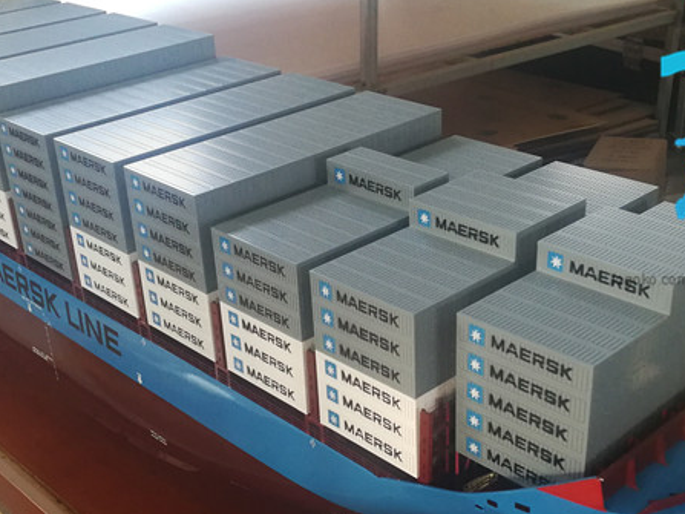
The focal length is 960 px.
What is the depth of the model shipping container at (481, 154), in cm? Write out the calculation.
Opposite edges: (403, 158), (533, 155)
True size ≈ 9.9 cm
Apparent size = √((533 − 403)² + (158 − 155)²) = 130 px
Depth = focal length × true size ÷ apparent size = 960 × 9.9 ÷ 130 = 73.1 cm
